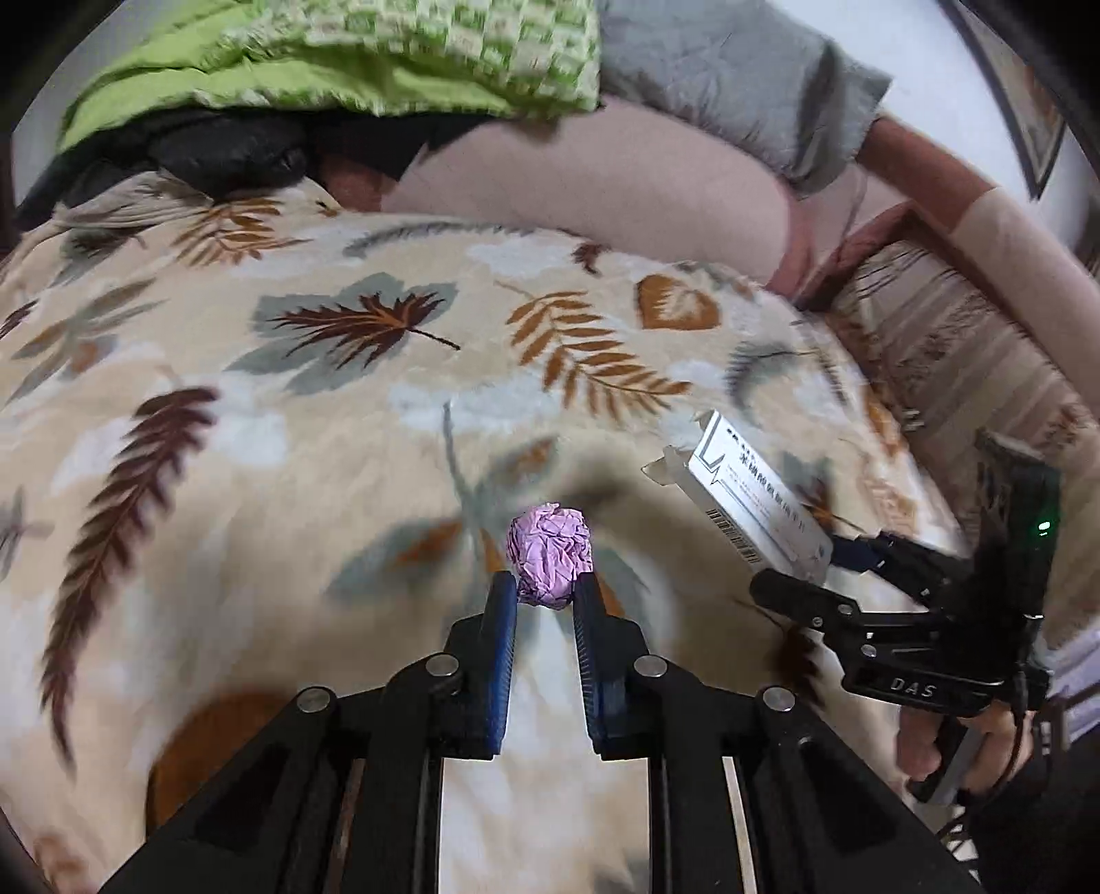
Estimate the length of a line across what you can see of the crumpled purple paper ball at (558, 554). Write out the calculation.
Real size ≈ 2.5 cm
Endpoints: (511, 569), (591, 545)
Size in the image = √((591 − 511)² + (569 − 545)²) = 84 px
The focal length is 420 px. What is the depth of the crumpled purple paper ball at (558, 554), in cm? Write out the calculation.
Depth = focal length × real size ÷ size in the image = 420 × 2.5 ÷ 84 = 12.5 cm
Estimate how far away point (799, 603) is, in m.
0.15
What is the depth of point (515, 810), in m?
0.13
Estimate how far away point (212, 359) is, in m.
0.20
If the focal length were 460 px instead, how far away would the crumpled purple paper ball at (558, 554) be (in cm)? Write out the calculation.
Depth = focal length × real size ÷ size in the image = 460 × 2.5 ÷ 84 = 13.7 cm
